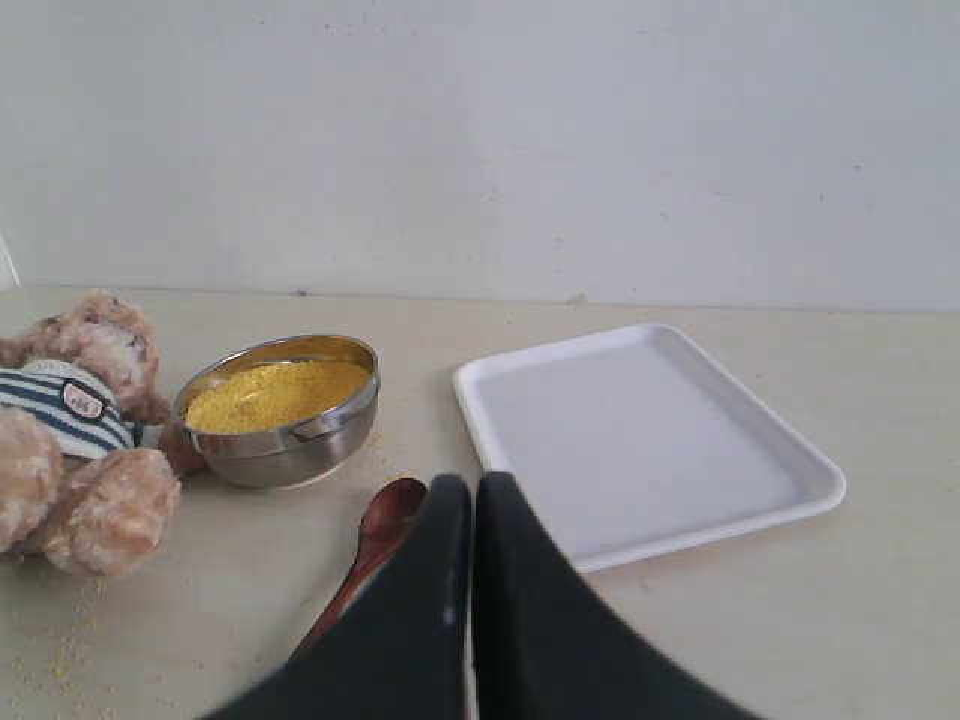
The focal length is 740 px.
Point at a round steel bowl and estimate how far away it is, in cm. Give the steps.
Location: (288, 456)
Edge pixels: (193, 443), (379, 381)
Size in pixels = sqrt((379 - 193)**2 + (443 - 381)**2) = 196 px
Physical size ~ 12.3 cm
Distance from the camera = focal length * physical size / size in pixels = 740 * 12.3 / 196 = 46.4 cm
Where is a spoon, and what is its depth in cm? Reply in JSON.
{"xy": [395, 506], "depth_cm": 46.5}
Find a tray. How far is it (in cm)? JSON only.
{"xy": [641, 453], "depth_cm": 48.9}
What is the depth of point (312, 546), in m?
0.452
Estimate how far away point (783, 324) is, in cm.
62.5
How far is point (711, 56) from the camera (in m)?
0.570
